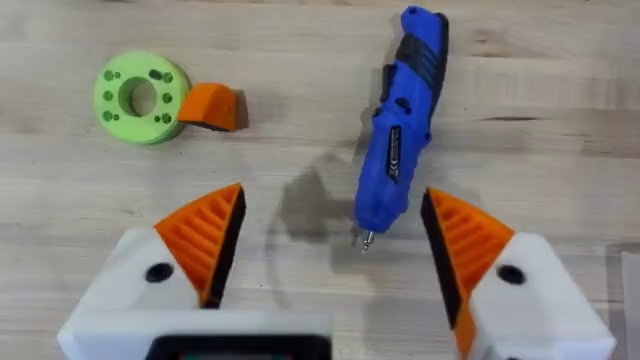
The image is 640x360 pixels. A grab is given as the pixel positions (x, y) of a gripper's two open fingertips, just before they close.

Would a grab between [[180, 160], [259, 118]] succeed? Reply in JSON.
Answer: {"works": false, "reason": "slips"}

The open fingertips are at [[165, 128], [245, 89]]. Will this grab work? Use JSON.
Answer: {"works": true}

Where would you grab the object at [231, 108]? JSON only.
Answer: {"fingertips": [[166, 106], [245, 107]]}

